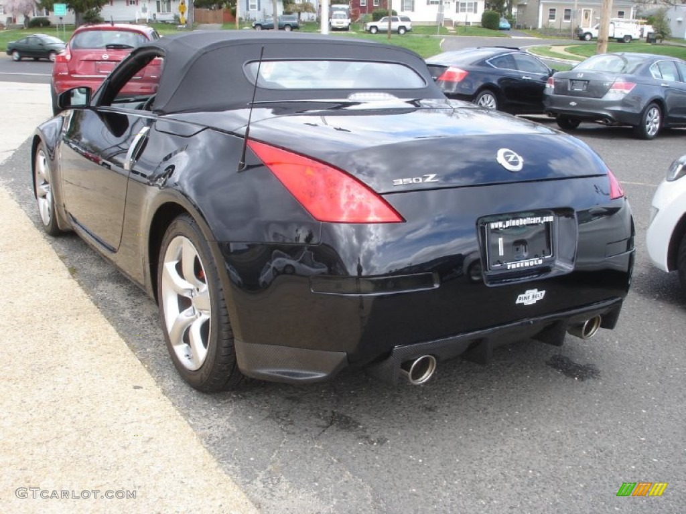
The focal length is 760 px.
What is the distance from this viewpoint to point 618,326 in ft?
14.2

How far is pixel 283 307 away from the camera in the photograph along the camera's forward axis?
2.78m

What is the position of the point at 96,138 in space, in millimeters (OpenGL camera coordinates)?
(-1423, 682, -4355)

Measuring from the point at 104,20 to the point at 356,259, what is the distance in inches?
3065

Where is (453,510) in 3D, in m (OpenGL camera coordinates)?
(0.37, -0.85, -2.52)

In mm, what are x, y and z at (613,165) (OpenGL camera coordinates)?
(3625, 1226, -10133)

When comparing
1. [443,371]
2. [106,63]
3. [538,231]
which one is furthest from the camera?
[106,63]

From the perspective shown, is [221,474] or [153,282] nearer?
[221,474]

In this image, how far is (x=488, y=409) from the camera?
3.23 m

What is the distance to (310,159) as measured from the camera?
277cm

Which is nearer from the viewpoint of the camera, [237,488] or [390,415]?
[237,488]

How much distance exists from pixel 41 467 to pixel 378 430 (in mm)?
1267

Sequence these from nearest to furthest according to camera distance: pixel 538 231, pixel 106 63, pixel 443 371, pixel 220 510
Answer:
pixel 220 510 → pixel 538 231 → pixel 443 371 → pixel 106 63

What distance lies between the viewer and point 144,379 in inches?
135

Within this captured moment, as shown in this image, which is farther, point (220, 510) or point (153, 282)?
point (153, 282)

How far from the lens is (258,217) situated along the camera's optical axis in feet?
9.19

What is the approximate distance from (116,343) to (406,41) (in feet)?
167

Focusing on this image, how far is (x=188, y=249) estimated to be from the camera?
10.6 feet

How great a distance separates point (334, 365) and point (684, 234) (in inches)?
113

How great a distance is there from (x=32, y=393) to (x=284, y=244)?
1403mm

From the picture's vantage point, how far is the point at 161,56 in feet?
13.3

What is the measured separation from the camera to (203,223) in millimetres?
2984

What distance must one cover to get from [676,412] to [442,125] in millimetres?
1596
